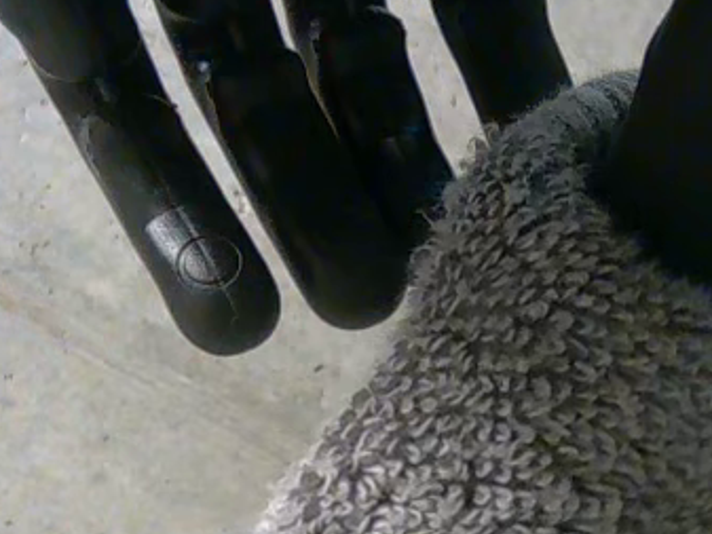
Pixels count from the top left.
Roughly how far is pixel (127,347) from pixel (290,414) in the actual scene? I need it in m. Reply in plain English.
Pixel (127,347) and pixel (290,414) sit about 0.150 m from each other.
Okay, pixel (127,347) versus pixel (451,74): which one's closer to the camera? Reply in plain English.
Of pixel (127,347) and pixel (451,74), the shallower in depth is pixel (127,347).
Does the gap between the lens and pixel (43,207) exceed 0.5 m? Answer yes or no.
yes
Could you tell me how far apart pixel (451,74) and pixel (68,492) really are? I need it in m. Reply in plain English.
Measured in 3D, the distance from pixel (451,74) to pixel (68,492) is 0.547 m.
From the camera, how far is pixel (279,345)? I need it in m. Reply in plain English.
In this image, the depth of pixel (279,345) is roughly 0.753 m.
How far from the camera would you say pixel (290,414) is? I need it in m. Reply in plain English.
From where the picture was taken, pixel (290,414) is about 0.730 m away.
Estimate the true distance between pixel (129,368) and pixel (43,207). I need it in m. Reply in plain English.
The Euclidean distance from pixel (129,368) to pixel (43,207) measures 0.165 m.
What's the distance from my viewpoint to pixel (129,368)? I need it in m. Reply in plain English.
The depth of pixel (129,368) is 0.725 m.
